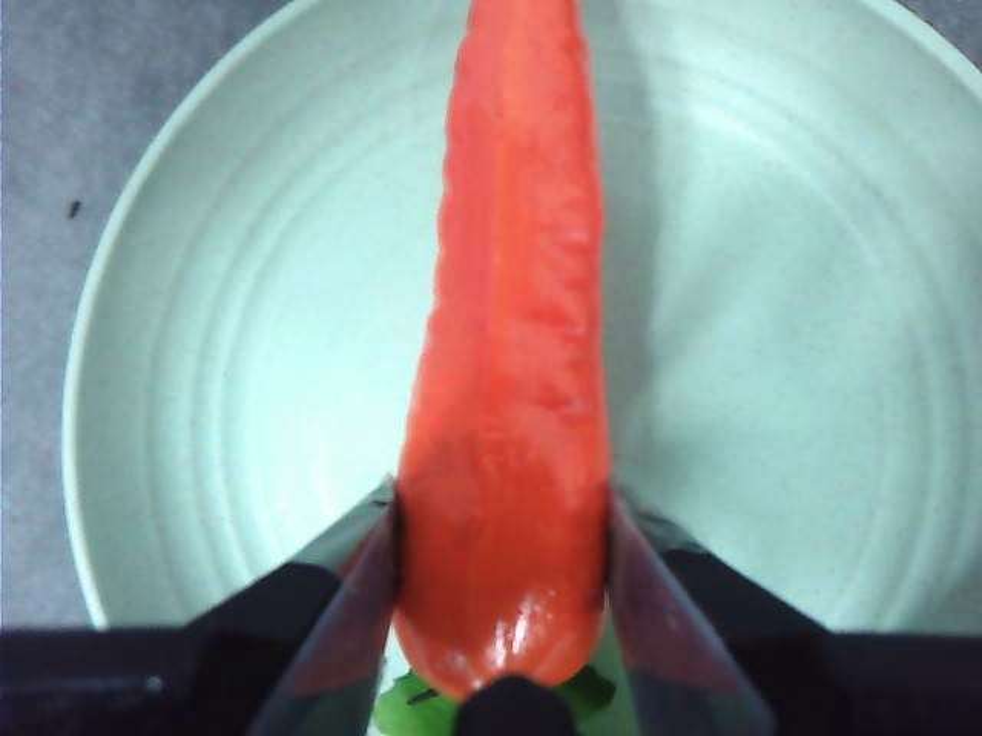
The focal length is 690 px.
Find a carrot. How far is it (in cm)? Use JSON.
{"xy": [507, 453], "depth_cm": 11.3}
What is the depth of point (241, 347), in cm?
16.5
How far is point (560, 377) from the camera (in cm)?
11.7
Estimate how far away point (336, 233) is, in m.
0.162
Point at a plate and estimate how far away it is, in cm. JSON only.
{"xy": [792, 152], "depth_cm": 14.4}
